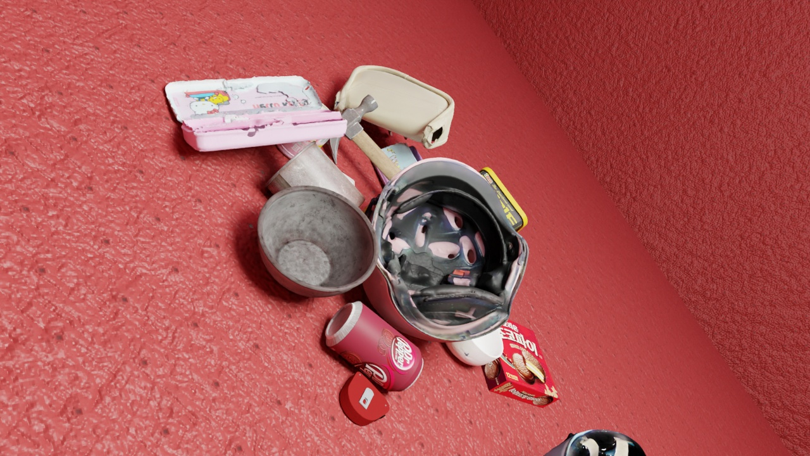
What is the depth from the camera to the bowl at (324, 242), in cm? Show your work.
Opposite edges: (258, 241), (375, 241)
Real span across the line of sight: about 13.9 cm
Span in pixels = 375 - 258 = 117 px
Focal length: about 580 px
Depth = focal length * real span / span in pixels = 580 * 13.9 / 117 = 68.9 cm
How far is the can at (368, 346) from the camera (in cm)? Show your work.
Opposite edges: (333, 316), (417, 379)
Real span across the line of sight: about 12.5 cm
Span in pixels = sqrt((417 - 333)^2 + (379 - 316)^2) = 105 px
Depth = focal length * real span / span in pixels = 580 * 12.5 / 105 = 69.0 cm
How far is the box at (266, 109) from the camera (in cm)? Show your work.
Opposite edges: (178, 121), (338, 112)
Real span across the line of sight: about 20.9 cm
Span in pixels = sqrt((338 - 178)^2 + (121 - 112)^2) = 160 px
Depth = focal length * real span / span in pixels = 580 * 20.9 / 160 = 75.8 cm
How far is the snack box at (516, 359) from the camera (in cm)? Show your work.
Opposite edges: (520, 324), (520, 401)
Real span across the line of sight: about 12.8 cm
Span in pixels = 401 - 324 = 77 px
Depth = focal length * real span / span in pixels = 580 * 12.8 / 77 = 96.4 cm
